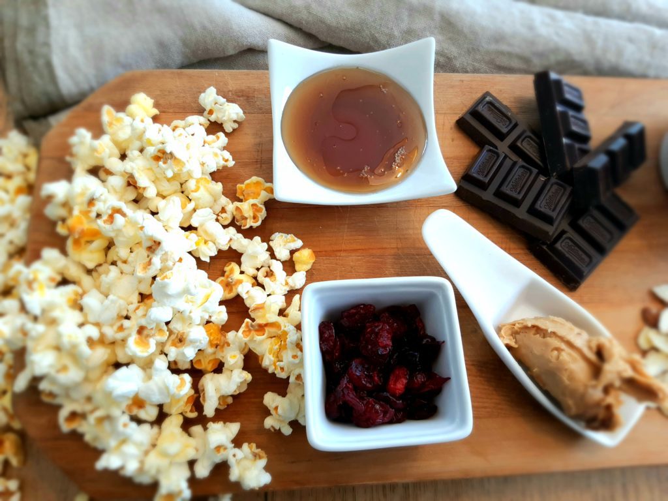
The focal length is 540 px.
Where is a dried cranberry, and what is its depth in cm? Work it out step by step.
Pixel: (372, 413)
Edge pixels: (353, 417), (393, 410)
Size in the image = sqrt((393 - 353)**2 + (417 - 410)**2) = 41 px
Real size ~ 1.6 cm
Depth = focal length * real size / size in the image = 540 * 1.6 / 41 = 21.1 cm
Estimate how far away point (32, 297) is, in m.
0.21
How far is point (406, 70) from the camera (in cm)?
26.3
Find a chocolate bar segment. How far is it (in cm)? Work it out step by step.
Pixel: (516, 193)
Edge pixels: (466, 170), (562, 217)
Size in the image = sqrt((562 - 466)**2 + (217 - 170)**2) = 107 px
Real size ~ 5.1 cm
Depth = focal length * real size / size in the image = 540 * 5.1 / 107 = 25.7 cm
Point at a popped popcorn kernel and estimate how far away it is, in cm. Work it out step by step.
Pixel: (248, 466)
Edge pixels: (239, 449), (259, 487)
Size in the image = sqrt((259 - 239)**2 + (487 - 449)**2) = 43 px
Real size ~ 1.8 cm
Depth = focal length * real size / size in the image = 540 * 1.8 / 43 = 22.6 cm
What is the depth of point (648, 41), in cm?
29.2
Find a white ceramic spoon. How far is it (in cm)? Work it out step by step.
Pixel: (510, 303)
Edge pixels: (432, 213), (624, 436)
Size in the image = sqrt((624 - 432)**2 + (436 - 213)**2) = 294 px
Real size ~ 13.5 cm
Depth = focal length * real size / size in the image = 540 * 13.5 / 294 = 24.8 cm
